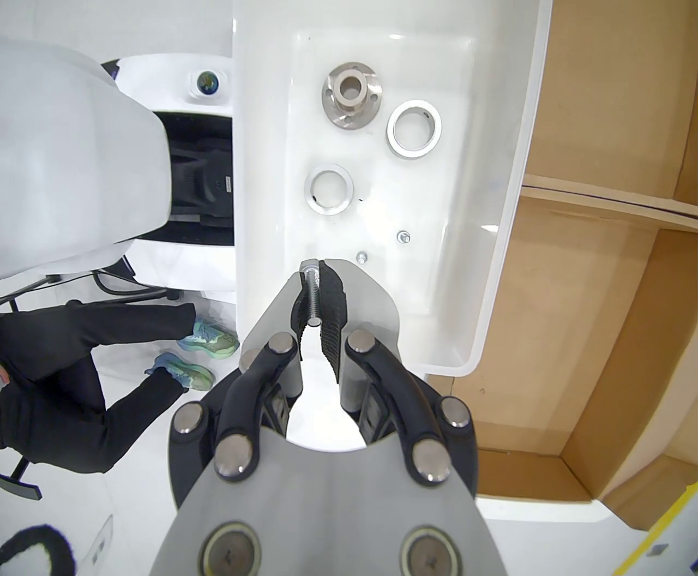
> Is the spot at pixel <555, 304> in front of the spot at pixel <131, 10>, as seen from the camera?
yes
> What distance is the spot at pixel <363, 533> from the camera at?
4.7 centimetres
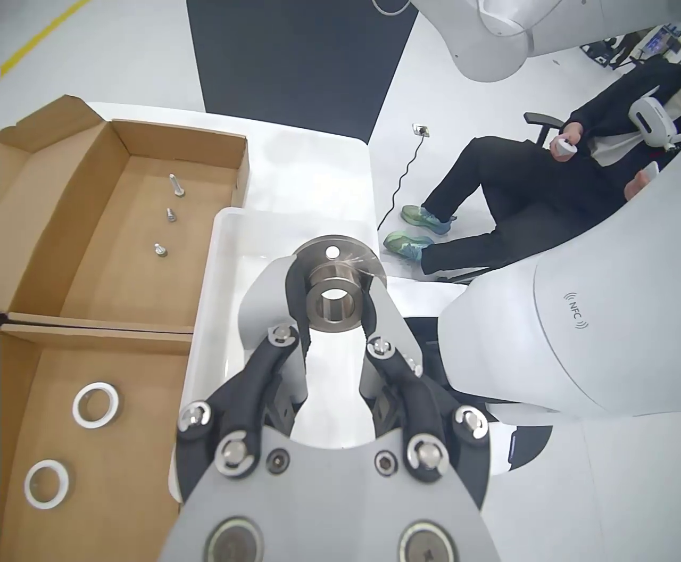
> Is the metal hub at <340, 278> in front of the tray at <206, 319>, as seen from the camera?
yes
> What distance is the spot at pixel <520, 351> from the camera at?
29.3 centimetres
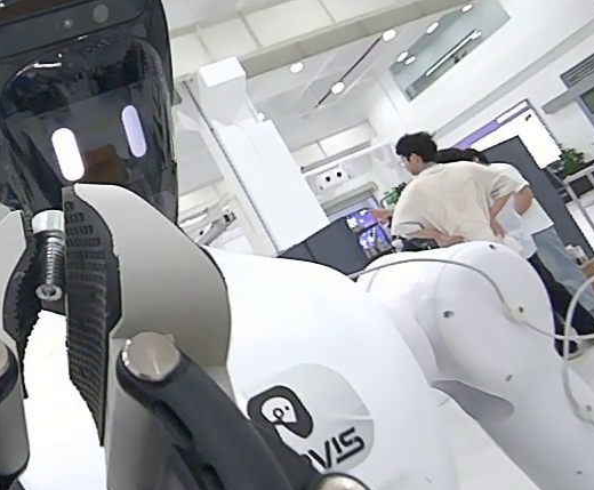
> Is the spot at pixel <80, 439> in front of the spot at pixel <336, 114>, as seen from the camera?
yes
> What distance is the spot at pixel <465, 102> from the camera at?
648.4 centimetres
